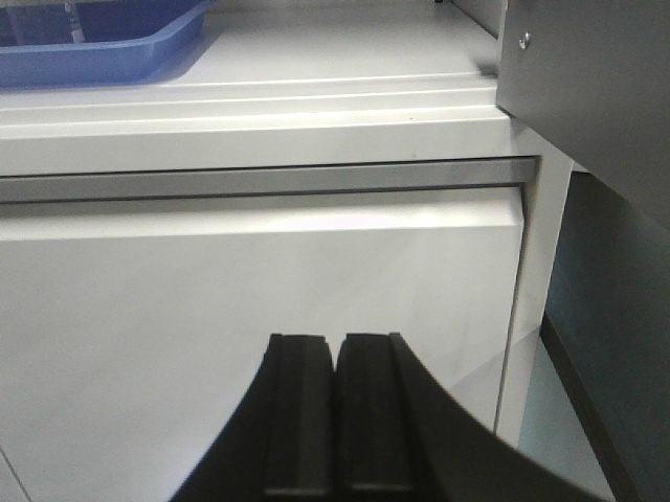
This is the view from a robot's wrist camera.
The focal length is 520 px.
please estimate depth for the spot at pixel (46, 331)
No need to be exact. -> 15 inches
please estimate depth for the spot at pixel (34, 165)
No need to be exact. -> 12 inches
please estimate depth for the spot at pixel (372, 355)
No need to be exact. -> 4 inches
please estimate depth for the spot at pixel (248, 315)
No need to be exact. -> 15 inches
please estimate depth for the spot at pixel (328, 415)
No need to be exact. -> 3 inches
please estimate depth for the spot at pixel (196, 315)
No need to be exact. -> 15 inches
